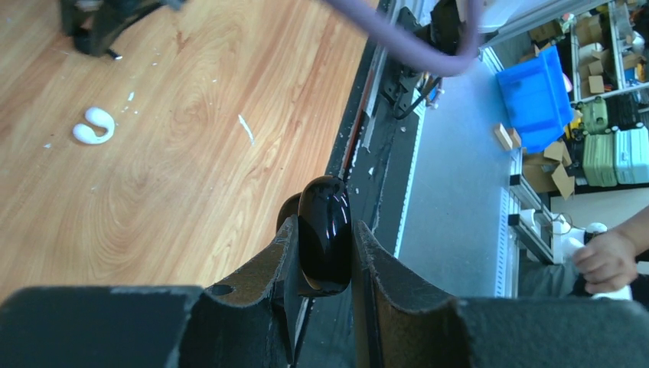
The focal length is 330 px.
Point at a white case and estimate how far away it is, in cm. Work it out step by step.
Position in the image: (631, 139)
Edges: (631, 129), (631, 183)
Span in pixels = 183 - 129 = 54 px
True span ≈ 53.0 cm
Distance from the camera = focal length × true span / span in pixels = 330 × 53.0 / 54 = 323.9 cm
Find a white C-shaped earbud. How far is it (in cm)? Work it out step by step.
Position in the image: (98, 116)
Edges: (84, 142), (107, 113)
Span in pixels = √((107 - 84)² + (142 - 113)²) = 37 px
True span ≈ 2.7 cm
Distance from the camera = focal length × true span / span in pixels = 330 × 2.7 / 37 = 24.1 cm
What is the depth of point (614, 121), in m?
3.383
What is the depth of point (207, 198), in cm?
30.5
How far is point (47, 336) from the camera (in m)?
0.031
